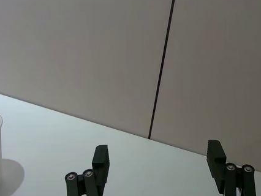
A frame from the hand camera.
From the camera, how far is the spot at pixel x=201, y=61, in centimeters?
about 40.2 centimeters
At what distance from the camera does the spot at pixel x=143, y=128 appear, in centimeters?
about 53.4 centimeters
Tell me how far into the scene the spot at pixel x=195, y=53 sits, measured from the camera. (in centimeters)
about 39.8 centimeters
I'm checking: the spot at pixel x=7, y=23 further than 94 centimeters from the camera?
no
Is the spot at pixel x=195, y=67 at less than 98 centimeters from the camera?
yes
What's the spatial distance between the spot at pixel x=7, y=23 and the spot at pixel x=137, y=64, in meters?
about 0.286 meters
